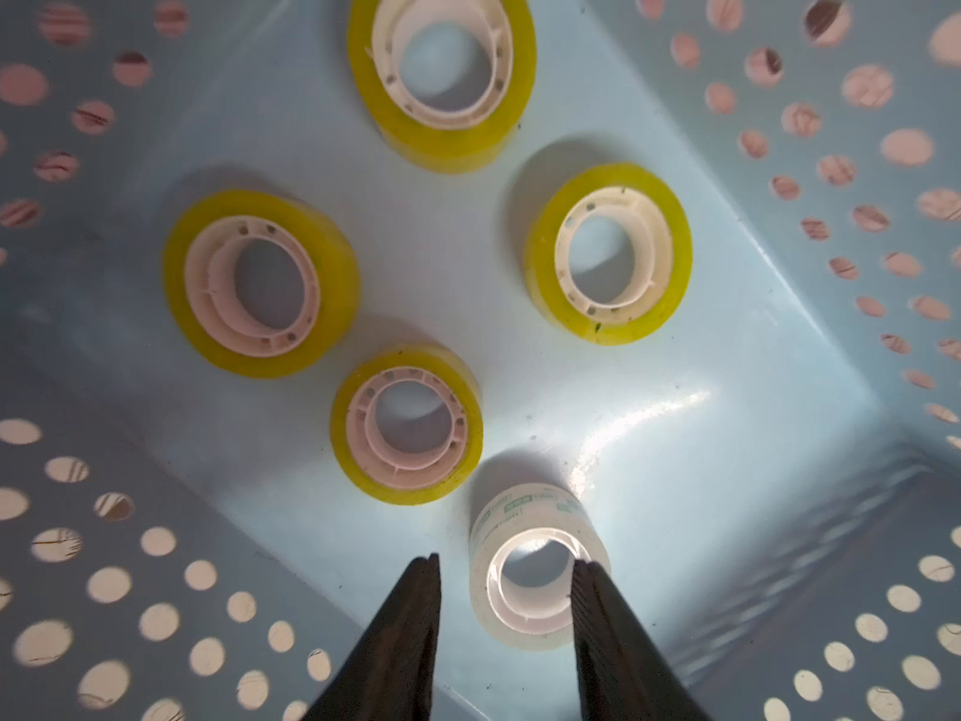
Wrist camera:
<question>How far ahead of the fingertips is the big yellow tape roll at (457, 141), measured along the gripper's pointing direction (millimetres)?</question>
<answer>59</answer>
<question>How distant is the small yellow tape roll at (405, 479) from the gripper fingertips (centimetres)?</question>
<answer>4.8</answer>
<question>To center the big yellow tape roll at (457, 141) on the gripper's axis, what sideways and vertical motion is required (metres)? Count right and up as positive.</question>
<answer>(-0.014, 0.087)</answer>
